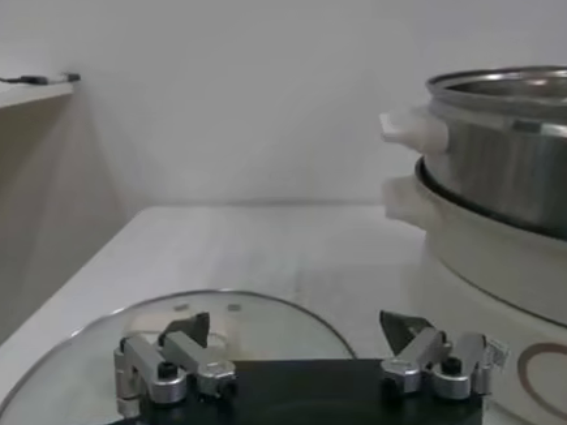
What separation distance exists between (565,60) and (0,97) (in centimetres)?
74.8

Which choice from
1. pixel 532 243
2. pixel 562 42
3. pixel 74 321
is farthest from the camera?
pixel 562 42

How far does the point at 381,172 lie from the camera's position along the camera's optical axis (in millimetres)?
682

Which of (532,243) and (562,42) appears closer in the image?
(532,243)

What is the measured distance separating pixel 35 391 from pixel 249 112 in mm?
468

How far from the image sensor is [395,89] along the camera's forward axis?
2.084ft

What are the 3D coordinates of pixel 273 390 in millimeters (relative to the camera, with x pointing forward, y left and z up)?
(153, 4, -64)

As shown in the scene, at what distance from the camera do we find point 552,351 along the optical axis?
0.853ft

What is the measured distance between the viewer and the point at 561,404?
10.36 inches

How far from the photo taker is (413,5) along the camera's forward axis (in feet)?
1.945

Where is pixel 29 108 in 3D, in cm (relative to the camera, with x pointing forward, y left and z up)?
(68.2, 41.2, 16.8)

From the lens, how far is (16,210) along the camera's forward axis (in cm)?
75.1

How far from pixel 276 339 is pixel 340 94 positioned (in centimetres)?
39.9

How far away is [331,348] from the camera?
14.59 inches

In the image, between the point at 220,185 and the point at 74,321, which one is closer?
the point at 74,321

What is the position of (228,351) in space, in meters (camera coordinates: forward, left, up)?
(0.307, 0.040, -0.100)

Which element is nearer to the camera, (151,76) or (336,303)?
(336,303)

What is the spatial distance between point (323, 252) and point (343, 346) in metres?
0.188

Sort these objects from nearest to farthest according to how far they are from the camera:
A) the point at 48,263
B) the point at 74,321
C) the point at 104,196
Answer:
1. the point at 74,321
2. the point at 104,196
3. the point at 48,263

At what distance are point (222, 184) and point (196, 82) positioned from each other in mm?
165

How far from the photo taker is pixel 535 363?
0.269 meters

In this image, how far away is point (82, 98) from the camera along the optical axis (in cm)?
67.4

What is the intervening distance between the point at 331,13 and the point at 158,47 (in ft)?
0.851
